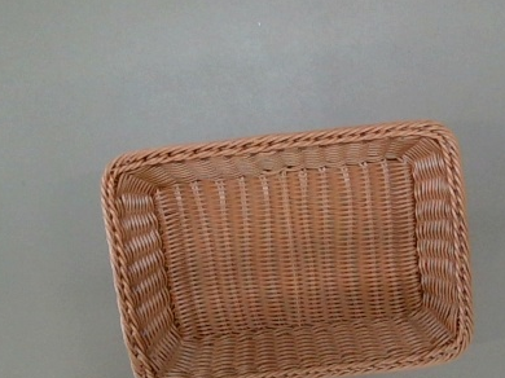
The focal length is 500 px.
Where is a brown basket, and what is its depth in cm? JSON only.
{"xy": [276, 258], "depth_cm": 54.0}
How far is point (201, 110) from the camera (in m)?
0.525
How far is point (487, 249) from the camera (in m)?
0.551
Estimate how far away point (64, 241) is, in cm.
53.6
